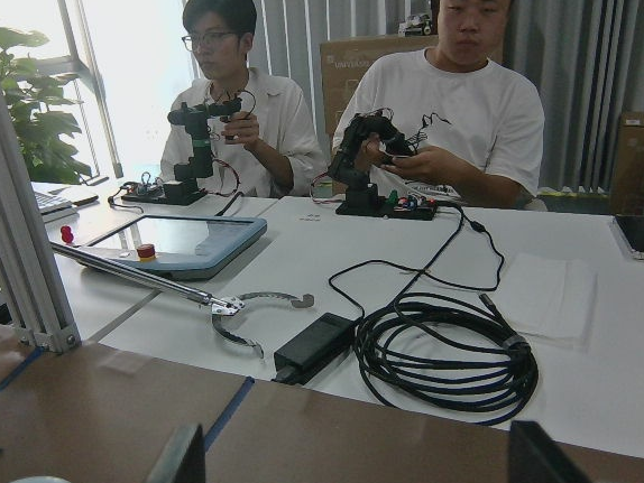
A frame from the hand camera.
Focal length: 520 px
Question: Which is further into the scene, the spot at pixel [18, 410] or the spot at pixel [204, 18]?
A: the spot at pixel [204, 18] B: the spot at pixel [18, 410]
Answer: A

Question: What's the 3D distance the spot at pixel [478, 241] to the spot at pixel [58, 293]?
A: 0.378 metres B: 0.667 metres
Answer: B

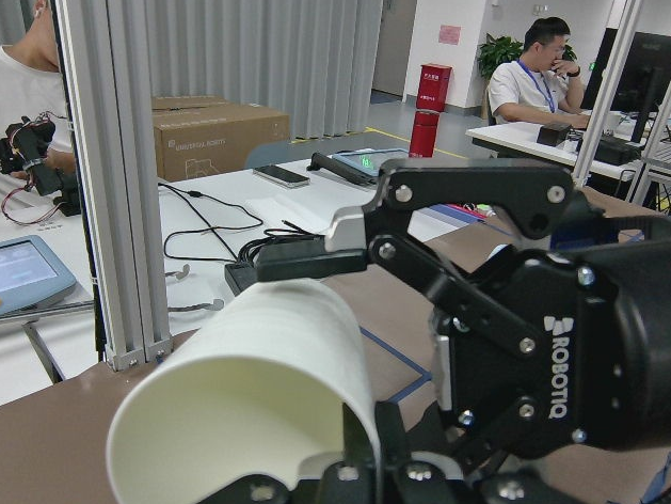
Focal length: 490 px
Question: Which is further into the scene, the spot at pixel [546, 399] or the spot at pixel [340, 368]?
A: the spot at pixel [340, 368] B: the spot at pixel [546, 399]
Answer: B

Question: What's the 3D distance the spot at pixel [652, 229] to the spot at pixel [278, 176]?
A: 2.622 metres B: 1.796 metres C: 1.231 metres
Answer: C

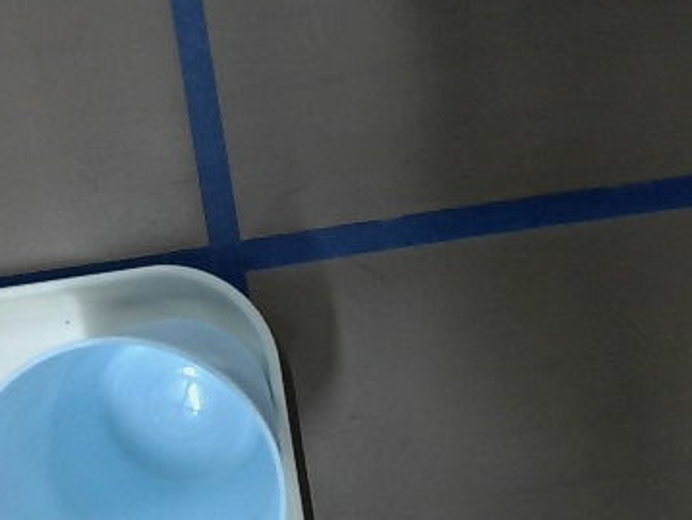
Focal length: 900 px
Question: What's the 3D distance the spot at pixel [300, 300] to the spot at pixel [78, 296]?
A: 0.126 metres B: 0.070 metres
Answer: B

